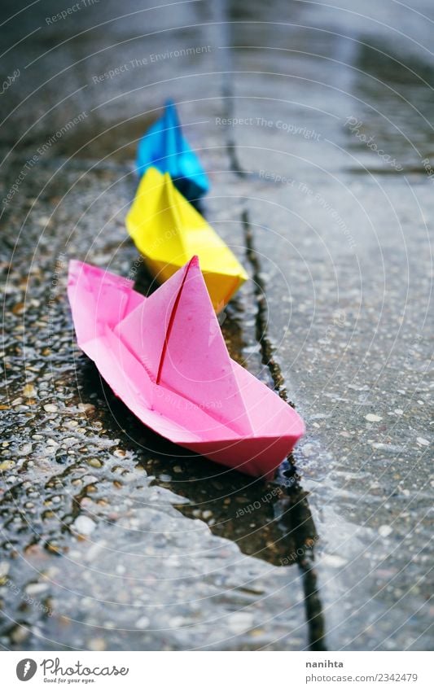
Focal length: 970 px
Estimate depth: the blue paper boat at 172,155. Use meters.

Its depth is about 0.631 m.

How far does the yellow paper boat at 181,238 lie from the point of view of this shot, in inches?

21.2 in from the camera.

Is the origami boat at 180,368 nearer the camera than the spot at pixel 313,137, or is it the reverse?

The closer one is the origami boat at 180,368.

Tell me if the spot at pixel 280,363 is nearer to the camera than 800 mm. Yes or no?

yes

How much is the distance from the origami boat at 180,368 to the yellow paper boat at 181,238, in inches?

I'd say 4.1 in.

